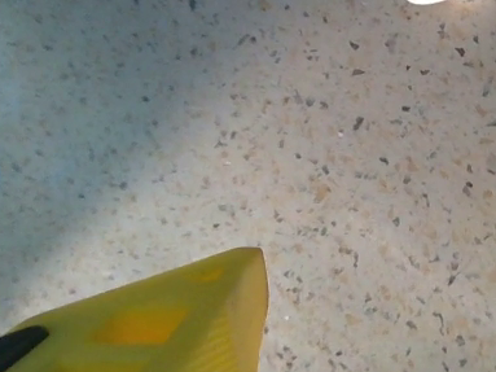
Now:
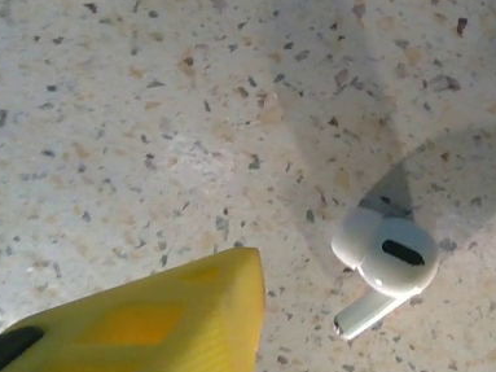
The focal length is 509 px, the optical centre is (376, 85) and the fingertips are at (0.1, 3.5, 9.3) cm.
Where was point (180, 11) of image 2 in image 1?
out of view
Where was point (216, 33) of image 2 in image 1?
out of view
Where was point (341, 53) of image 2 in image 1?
out of view
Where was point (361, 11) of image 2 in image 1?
out of view
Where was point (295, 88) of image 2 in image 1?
out of view
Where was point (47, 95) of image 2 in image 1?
[400, 113]
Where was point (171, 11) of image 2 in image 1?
out of view
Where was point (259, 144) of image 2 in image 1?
out of view
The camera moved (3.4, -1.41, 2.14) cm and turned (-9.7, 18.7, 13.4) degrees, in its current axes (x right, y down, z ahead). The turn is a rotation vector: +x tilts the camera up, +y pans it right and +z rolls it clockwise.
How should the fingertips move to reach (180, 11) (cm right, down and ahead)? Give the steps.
Same point in image 1: out of view, so can't triangulate
Depth ≈ 10.4 cm
Right of the camera = (x - centre x) * depth / focal length = (180 - 376) * 10.4 / 509 = -4.0 cm
Down from the camera = (y - centre y) * depth / focal length = (11 - 85) * 10.4 / 509 = -1.5 cm
From the fingertips = (right, down, depth) - fingertips = (-4.0, -1.5, 10.4) - (0.1, 3.5, 9.3) = (-4.1, -5.0, 1.1) cm
Between the fingers? no
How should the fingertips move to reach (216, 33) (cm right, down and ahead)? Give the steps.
Same point in image 1: out of view, so can't triangulate
Depth ≈ 10.4 cm
Right of the camera = (x - centre x) * depth / focal length = (216 - 376) * 10.4 / 509 = -3.3 cm
Down from the camera = (y - centre y) * depth / focal length = (33 - 85) * 10.4 / 509 = -1.1 cm
From the fingertips = (right, down, depth) - fingertips = (-3.3, -1.1, 10.4) - (0.1, 3.5, 9.3) = (-3.4, -4.6, 1.1) cm
Between the fingers? no
